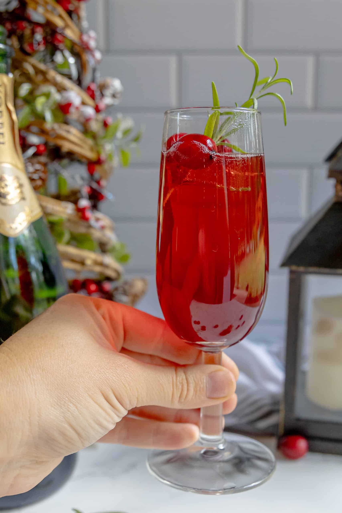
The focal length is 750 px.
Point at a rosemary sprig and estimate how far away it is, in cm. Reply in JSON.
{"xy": [248, 103], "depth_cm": 35.3}
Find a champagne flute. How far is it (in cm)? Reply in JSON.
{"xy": [212, 276], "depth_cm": 34.7}
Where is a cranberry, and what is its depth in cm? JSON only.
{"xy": [194, 151], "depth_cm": 33.8}
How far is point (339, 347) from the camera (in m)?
0.482
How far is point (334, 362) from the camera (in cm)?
48.8
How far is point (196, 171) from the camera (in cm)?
34.4
